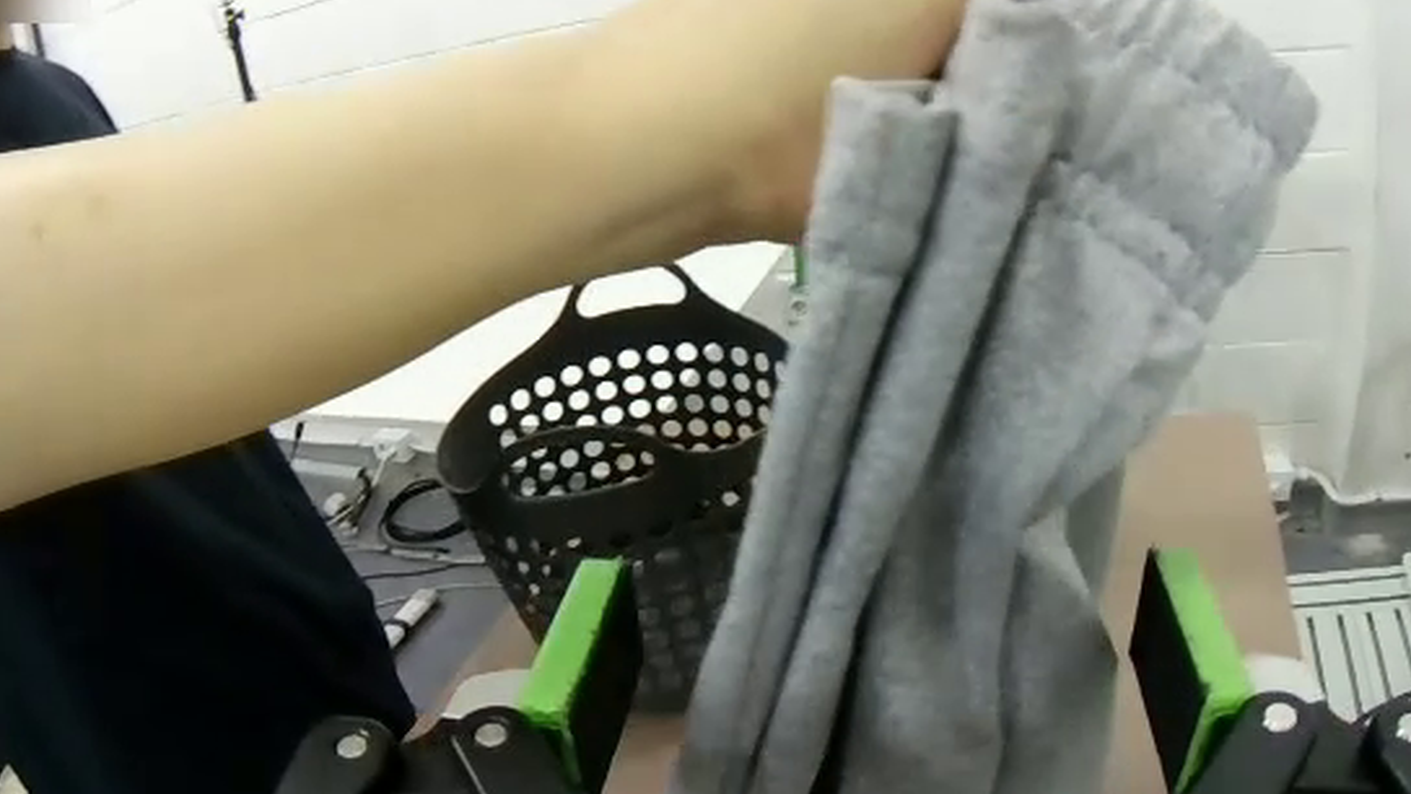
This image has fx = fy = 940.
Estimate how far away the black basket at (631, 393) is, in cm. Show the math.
True span: about 25.5 cm
Edges: (526, 624), (732, 315)
Span in the image = sqrt((732 - 526)^2 + (624 - 315)^2) = 371 px
Distance from the camera = focal length * true span / span in the image = 940 * 25.5 / 371 = 64.6 cm
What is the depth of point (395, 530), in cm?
242.0
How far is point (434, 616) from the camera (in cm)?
206.6
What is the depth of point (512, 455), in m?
0.517
